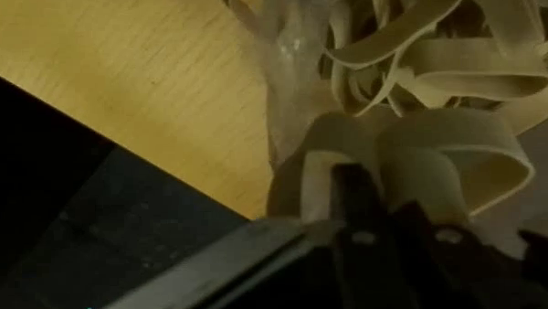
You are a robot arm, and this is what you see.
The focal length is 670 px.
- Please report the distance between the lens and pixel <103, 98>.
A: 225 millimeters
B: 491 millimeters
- B
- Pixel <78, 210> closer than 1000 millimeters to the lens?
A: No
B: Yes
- A
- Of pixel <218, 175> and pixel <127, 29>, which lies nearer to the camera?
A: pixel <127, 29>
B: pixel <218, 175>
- A
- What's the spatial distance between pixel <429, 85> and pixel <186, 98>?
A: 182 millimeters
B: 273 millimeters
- B
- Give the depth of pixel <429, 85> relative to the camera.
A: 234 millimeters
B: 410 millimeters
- A
